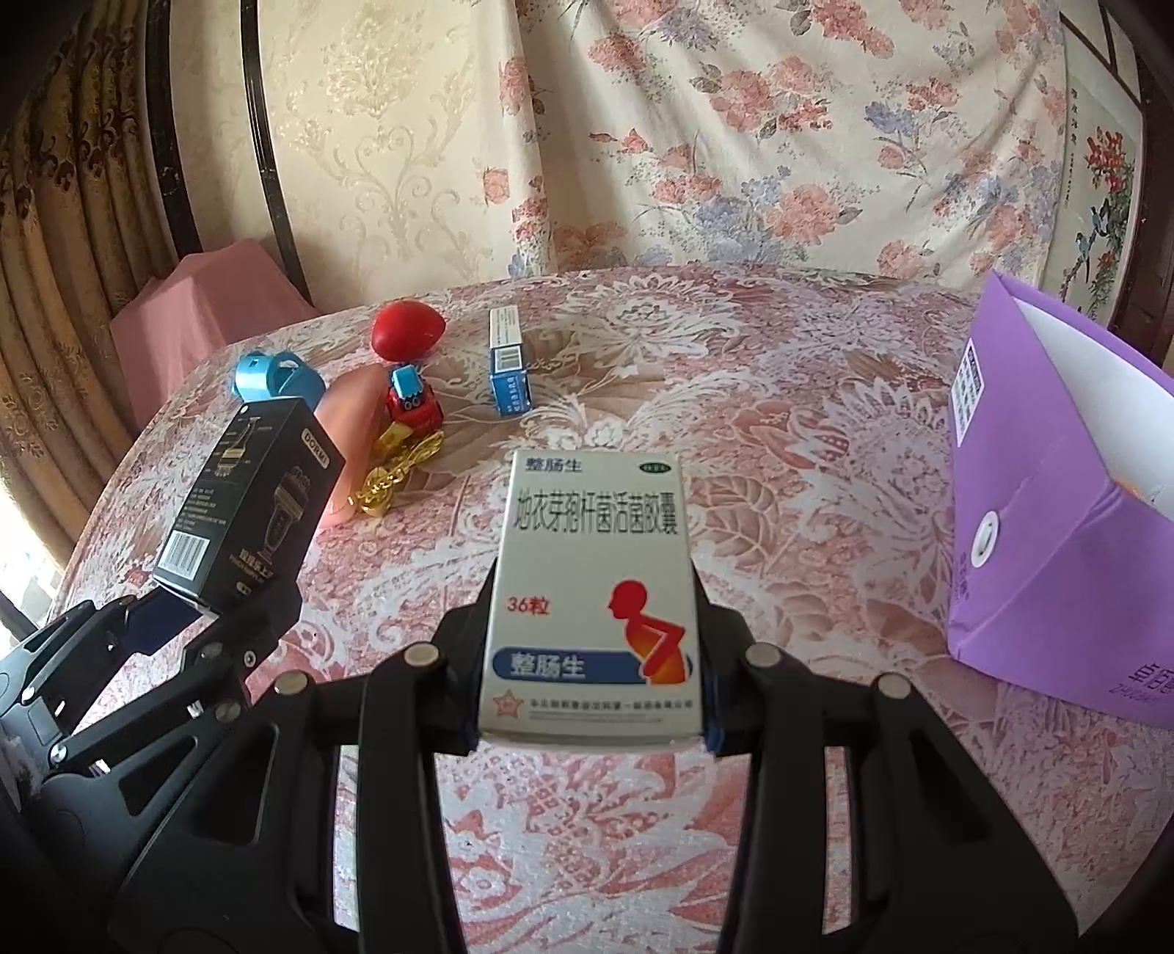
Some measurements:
Prompt: Would a 0.02 m slot accommodate the white medicine box near [591, 595] widthwise? Yes or no?
Response: No

Prompt: What's the z-distance of the blue-and-white small box near [508, 364] from the camera? (Unit: m) No need to be exact.
Response: 0.30 m

Prompt: How far does the camera sit from the white medicine box near [591, 595]? (Unit: m) No need to be exact.
Response: 0.09 m

Prompt: Which is further off, the red toy car or the gold trinket?
Response: The red toy car

